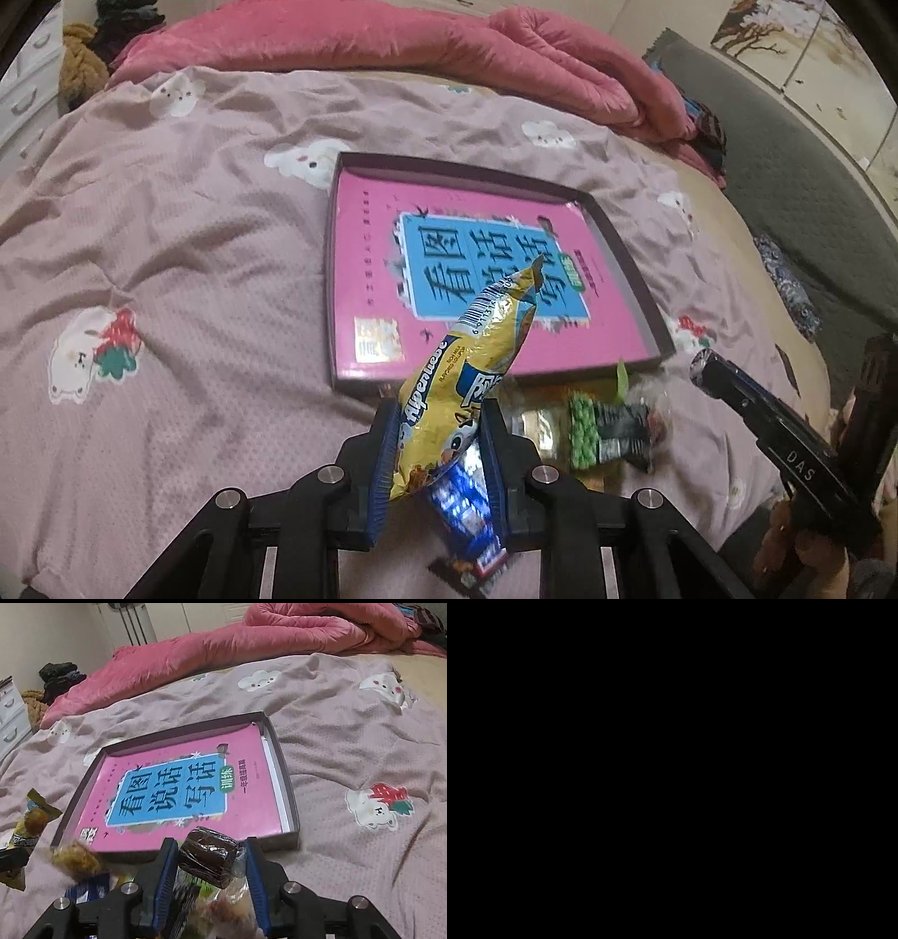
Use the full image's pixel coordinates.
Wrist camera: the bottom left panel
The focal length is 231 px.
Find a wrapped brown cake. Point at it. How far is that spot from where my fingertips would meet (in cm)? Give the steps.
Where the fingertips would meet: at (213, 847), depth: about 12.9 cm
Wrapped brown cake: at (209, 856), depth: about 11.2 cm
Ahead = object depth - fingertip depth = 11.2 - 12.9 = -1.7 cm
Right of the fingertips: about -0.2 cm
Down from the fingertips: about 0.0 cm
Distance = sqrt(ahead^2 + right^2 + down^2) = sqrt((-1.7)^2 + (-0.2)^2 + 0.0^2) = 1.7 cm
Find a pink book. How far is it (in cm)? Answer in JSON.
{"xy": [184, 792], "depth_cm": 29.8}
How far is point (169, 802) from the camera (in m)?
0.292
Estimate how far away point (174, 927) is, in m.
0.143
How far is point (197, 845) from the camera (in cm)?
11.6
